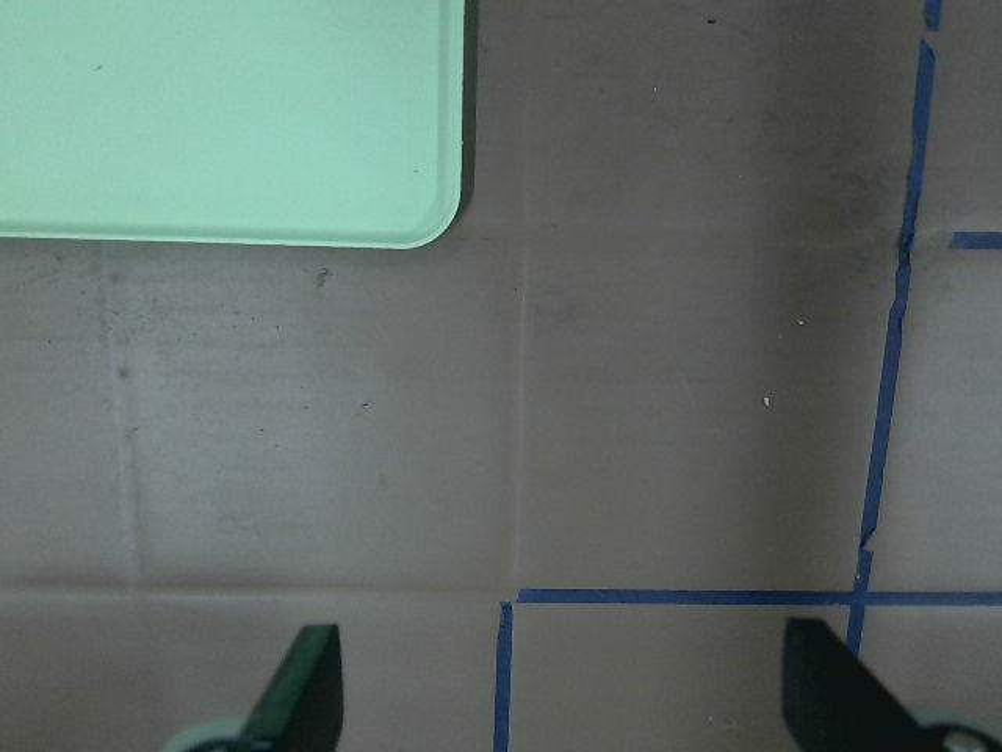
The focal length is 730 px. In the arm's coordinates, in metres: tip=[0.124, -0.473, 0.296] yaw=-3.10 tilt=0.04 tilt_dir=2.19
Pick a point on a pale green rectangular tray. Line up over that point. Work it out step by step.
Pale green rectangular tray: at (221, 121)
Where the gripper would land: (517, 407)
Error right in the image ≈ -0.165 m
Error up in the image ≈ 0.172 m
Image right, in the arm's axes = (cos(yaw), sin(yaw)) = (cos(-3.10), sin(-3.10)) = (-0.999, -0.042)
Image up, in the arm's axes = (-sin(yaw), cos(yaw)) = (0.042, -0.999)
Move = error right · image right + error up · image up = -0.165 · (-0.999, -0.042) + 0.172 · (0.042, -0.999) = (0.172, -0.165) m
Goal = tip + move = (0.124, -0.473) + (0.172, -0.165) = (0.296, -0.638) m
Length of the move = √(0.172² + (-0.165)²) = 0.238 m
Lined up already (within 0.02 m)? 0.238 ≥ 0.02, so no
